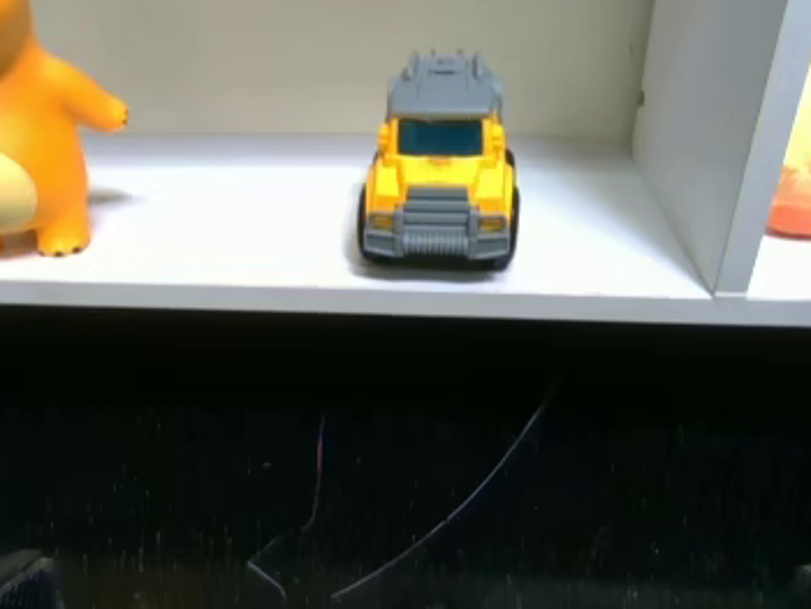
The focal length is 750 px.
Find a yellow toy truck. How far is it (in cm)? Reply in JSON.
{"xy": [441, 195], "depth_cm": 27.9}
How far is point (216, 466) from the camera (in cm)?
34.9
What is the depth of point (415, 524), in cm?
31.8
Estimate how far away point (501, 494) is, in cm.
33.3
